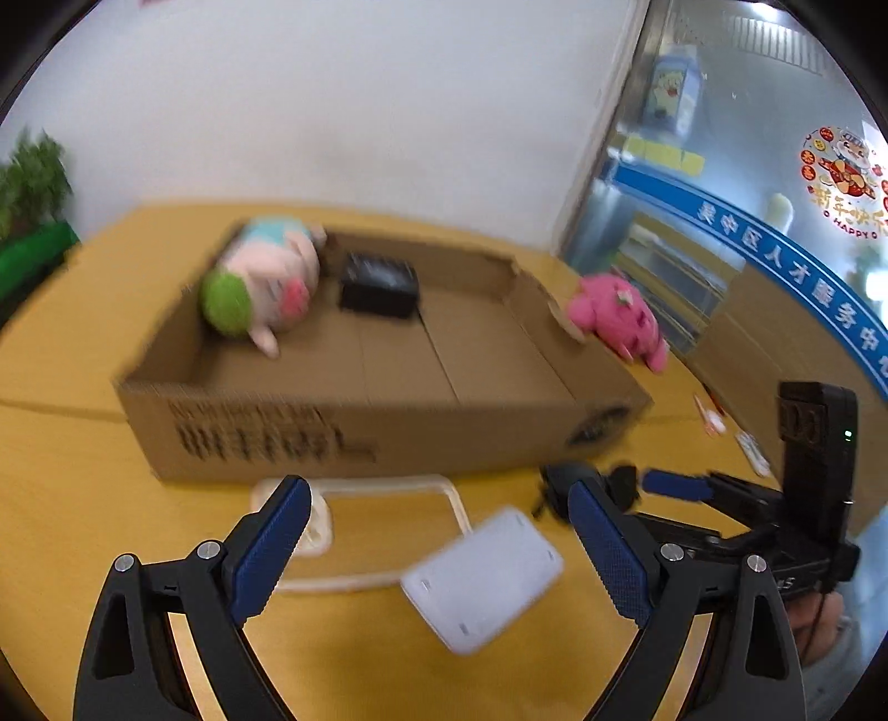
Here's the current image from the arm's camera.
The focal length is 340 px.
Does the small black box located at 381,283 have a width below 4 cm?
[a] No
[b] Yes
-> a
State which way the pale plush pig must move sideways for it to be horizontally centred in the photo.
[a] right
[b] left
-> a
